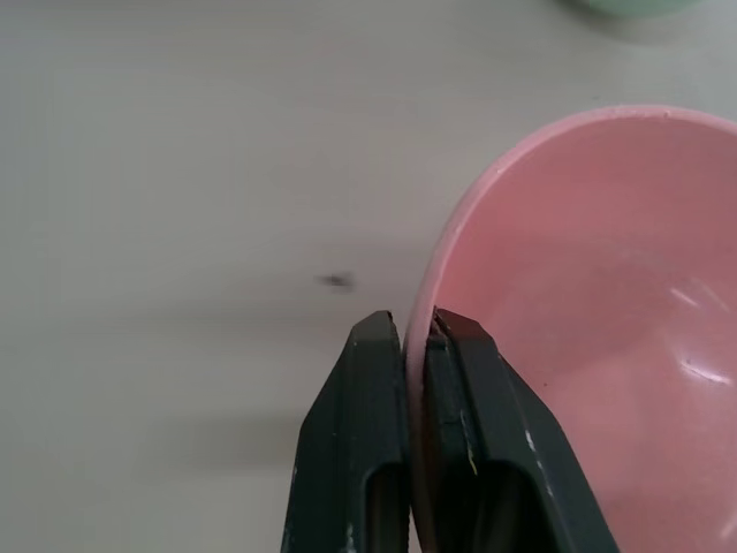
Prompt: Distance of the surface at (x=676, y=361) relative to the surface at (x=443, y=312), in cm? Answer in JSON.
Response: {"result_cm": 10}

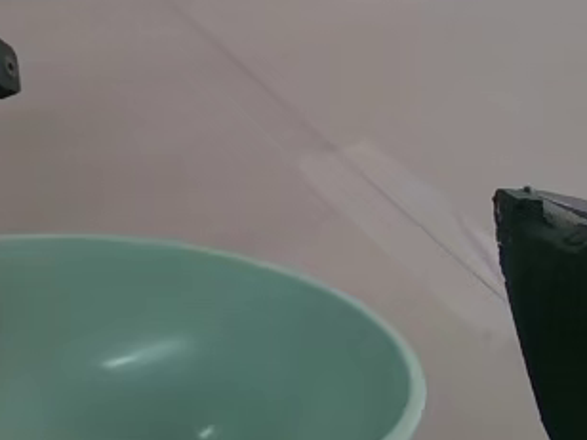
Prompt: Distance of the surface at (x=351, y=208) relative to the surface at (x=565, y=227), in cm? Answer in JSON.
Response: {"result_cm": 31}

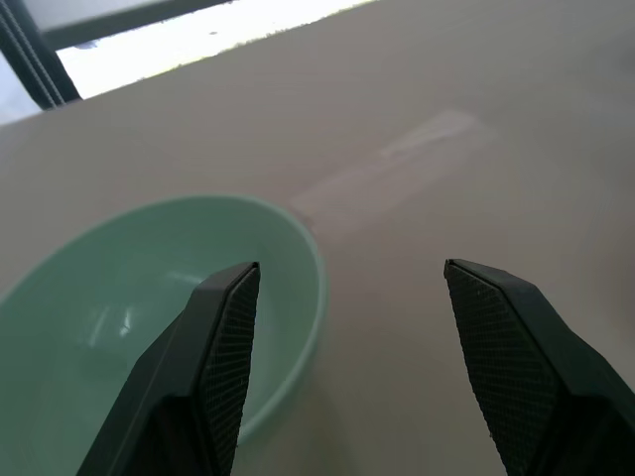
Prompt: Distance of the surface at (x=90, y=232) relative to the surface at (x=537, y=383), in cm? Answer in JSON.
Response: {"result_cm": 21}

